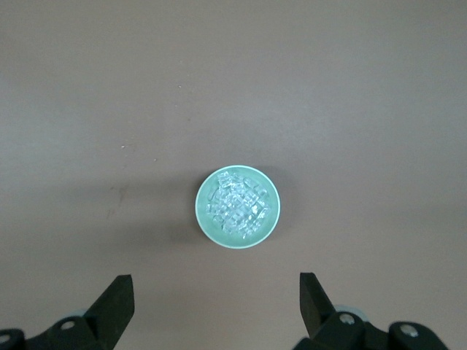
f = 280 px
(1) I'd like to know the width of the green bowl. I need it in centimetres. Return JSON.
Solution: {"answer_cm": 13.6}
